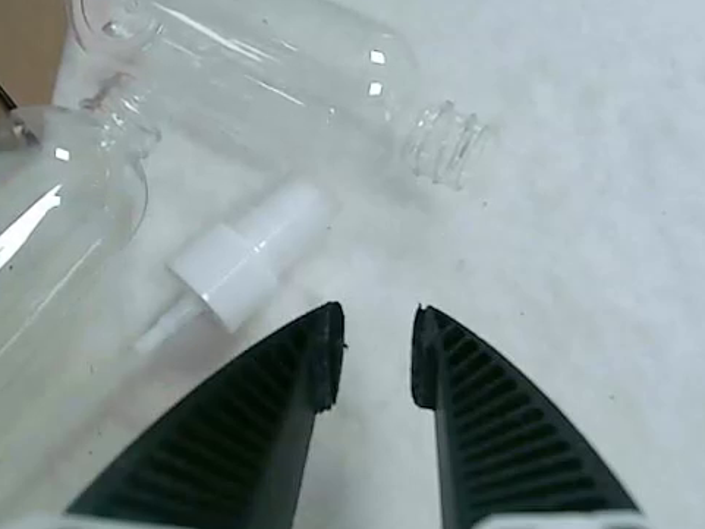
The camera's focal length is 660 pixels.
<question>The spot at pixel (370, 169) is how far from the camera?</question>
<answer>19.0 centimetres</answer>
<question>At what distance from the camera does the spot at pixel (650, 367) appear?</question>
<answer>15.9 centimetres</answer>
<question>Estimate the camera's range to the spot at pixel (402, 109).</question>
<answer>19.8 centimetres</answer>
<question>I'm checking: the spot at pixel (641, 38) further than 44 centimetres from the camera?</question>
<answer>No</answer>
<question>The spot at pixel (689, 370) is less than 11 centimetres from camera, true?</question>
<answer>No</answer>
